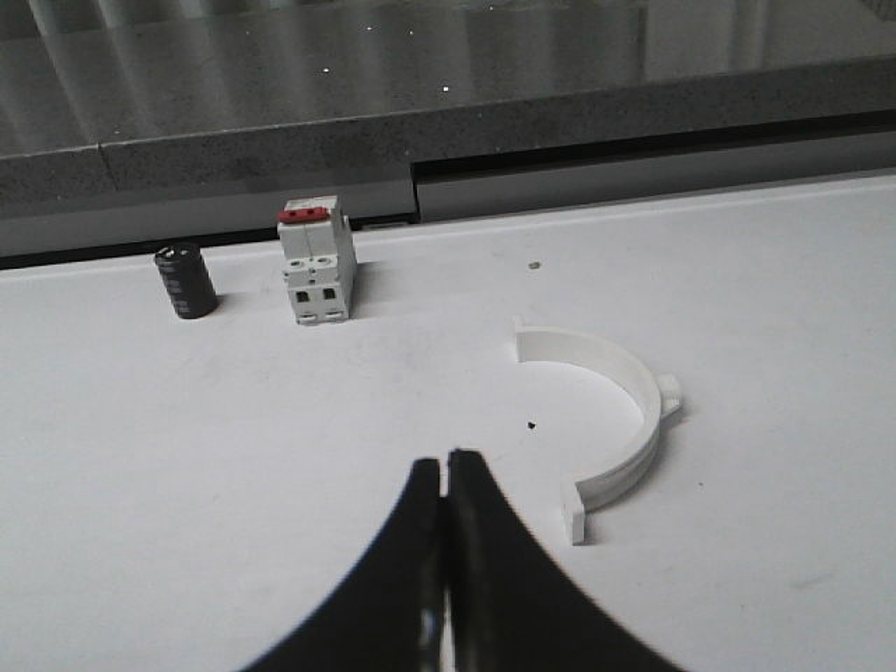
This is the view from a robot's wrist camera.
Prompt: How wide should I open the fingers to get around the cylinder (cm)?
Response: 2.8

